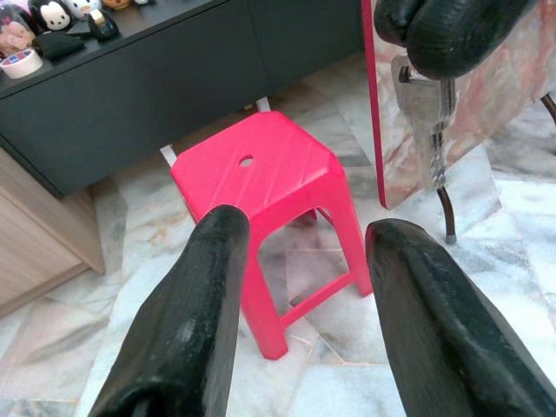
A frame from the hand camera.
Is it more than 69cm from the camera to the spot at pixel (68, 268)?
Yes.
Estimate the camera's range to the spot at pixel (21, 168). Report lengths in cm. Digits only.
98.2
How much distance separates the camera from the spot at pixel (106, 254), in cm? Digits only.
120.8
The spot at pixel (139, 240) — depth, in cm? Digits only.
122.0
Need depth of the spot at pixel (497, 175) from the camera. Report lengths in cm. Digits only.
106.9
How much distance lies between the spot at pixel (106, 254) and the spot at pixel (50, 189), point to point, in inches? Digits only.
11.0
